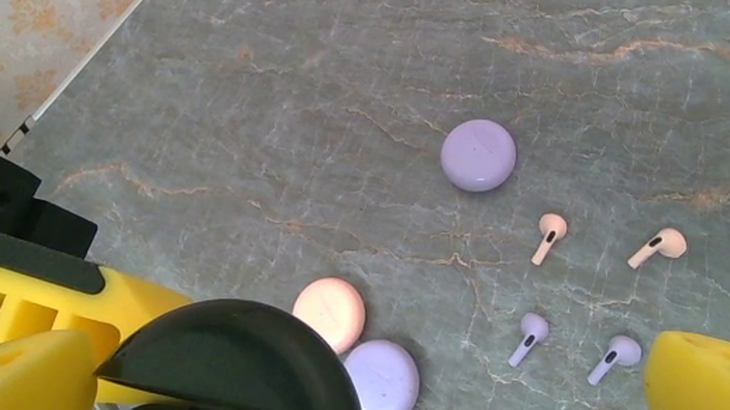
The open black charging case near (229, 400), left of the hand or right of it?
Left
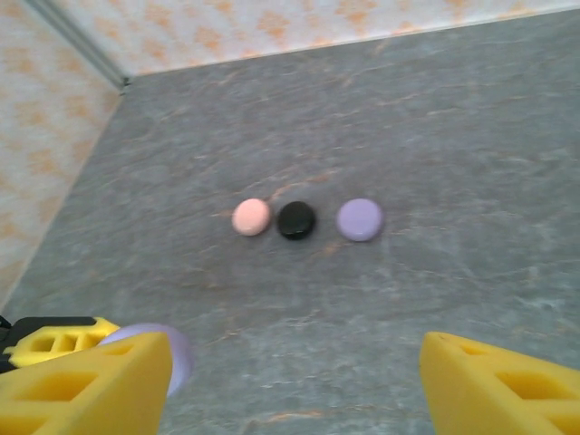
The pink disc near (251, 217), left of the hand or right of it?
Left
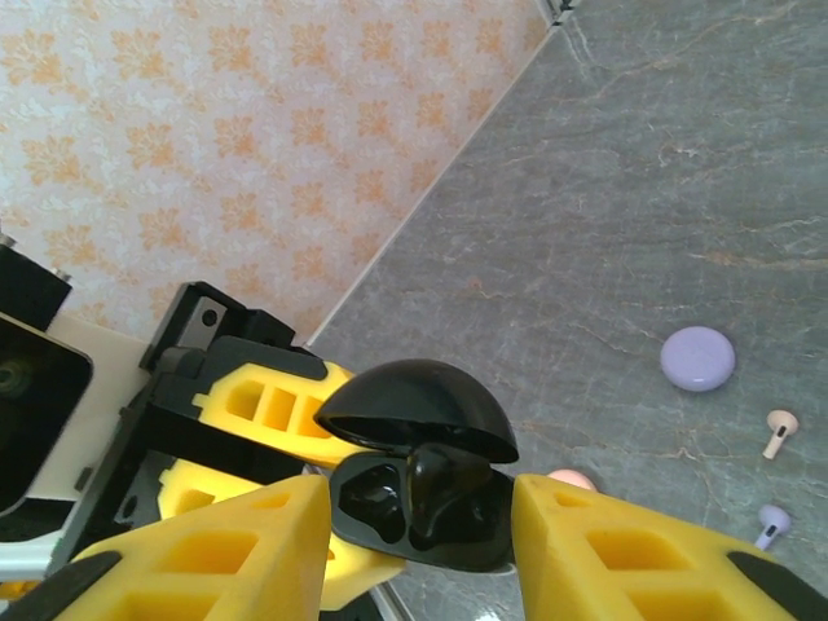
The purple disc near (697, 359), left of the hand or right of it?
Right
